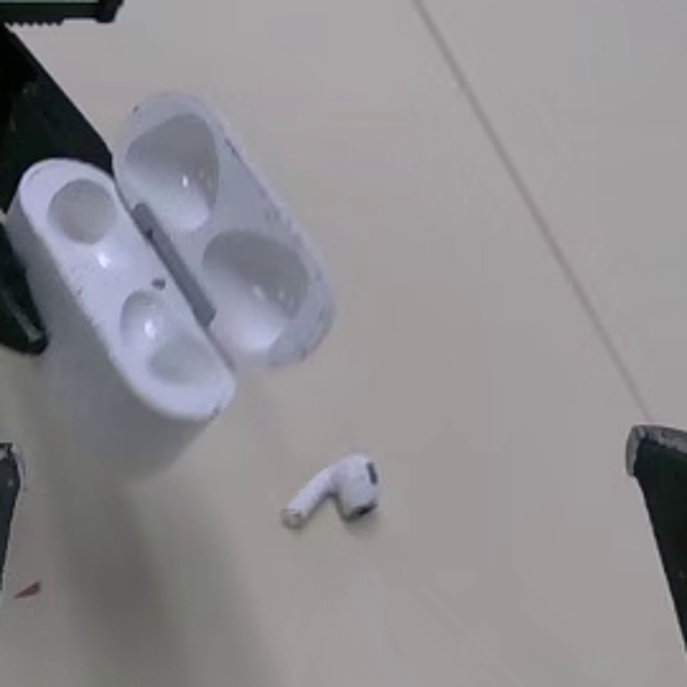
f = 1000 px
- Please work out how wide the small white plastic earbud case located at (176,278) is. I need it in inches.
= 2
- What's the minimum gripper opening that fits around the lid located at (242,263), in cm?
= 2
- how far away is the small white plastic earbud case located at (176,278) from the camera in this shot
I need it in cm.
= 16
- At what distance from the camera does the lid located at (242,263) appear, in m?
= 0.16
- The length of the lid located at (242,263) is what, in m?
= 0.05
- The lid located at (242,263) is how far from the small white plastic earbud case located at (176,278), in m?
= 0.01
